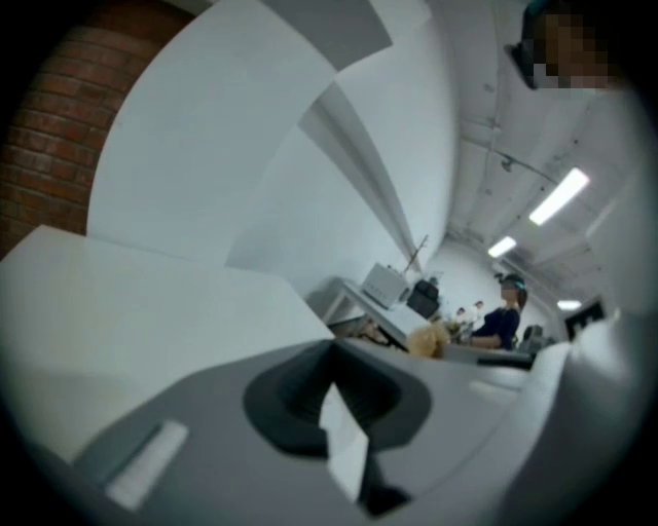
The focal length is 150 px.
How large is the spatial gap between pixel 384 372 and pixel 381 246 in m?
1.632

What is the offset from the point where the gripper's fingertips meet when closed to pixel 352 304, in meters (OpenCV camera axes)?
(0.272, 0.456, 1.785)

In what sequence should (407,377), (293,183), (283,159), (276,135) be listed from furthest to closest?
(293,183)
(283,159)
(276,135)
(407,377)

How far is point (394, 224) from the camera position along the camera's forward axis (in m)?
1.527

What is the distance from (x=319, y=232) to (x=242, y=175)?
575 mm

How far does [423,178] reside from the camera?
112.2 cm

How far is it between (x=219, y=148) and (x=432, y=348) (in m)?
0.537

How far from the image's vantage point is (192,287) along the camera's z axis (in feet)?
0.912

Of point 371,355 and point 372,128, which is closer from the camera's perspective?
point 371,355

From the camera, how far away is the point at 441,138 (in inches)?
39.66

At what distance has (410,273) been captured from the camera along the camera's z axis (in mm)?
3412

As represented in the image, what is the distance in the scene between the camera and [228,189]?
33.8 centimetres

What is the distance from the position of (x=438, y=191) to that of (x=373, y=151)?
1539 mm

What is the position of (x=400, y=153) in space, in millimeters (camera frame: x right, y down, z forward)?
(415, -650, 753)

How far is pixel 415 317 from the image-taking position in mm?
1335

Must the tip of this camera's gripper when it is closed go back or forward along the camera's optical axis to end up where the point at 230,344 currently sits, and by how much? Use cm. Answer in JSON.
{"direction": "forward", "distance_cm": 11.8}

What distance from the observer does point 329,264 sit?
112.6 cm

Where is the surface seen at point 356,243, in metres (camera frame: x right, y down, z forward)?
(0.212, -0.161, 1.226)

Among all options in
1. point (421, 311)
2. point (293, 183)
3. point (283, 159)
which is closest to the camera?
point (283, 159)

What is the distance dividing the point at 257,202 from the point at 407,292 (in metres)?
1.278

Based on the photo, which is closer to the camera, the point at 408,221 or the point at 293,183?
the point at 293,183

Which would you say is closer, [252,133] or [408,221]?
[252,133]

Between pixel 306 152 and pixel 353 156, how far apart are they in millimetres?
297

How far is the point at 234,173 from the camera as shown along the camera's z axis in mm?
326

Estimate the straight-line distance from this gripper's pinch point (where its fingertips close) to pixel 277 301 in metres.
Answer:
0.366

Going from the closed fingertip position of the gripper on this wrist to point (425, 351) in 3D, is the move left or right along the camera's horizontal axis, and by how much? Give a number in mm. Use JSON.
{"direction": "right", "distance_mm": 93}

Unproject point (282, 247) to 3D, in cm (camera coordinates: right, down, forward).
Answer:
(-24.2, -8.7, 77.0)
